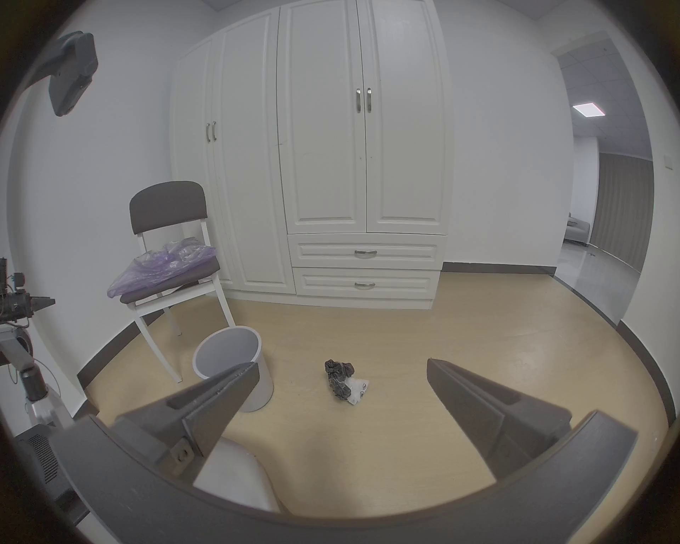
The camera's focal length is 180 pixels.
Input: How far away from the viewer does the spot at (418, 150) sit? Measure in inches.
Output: 26.2
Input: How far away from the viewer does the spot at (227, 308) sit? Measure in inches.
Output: 25.8
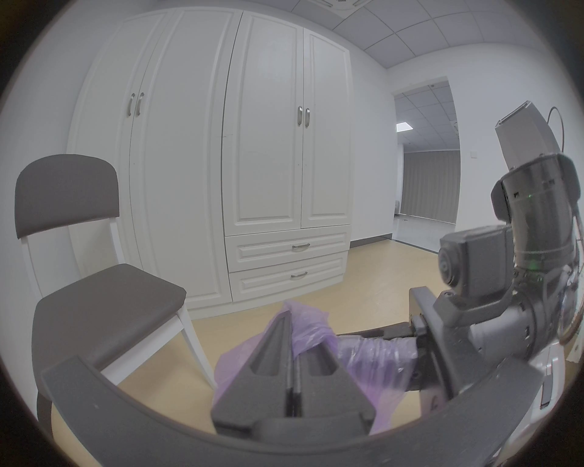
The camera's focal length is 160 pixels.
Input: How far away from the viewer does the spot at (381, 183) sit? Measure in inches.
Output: 76.6
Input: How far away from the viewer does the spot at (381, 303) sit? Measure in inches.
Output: 34.0
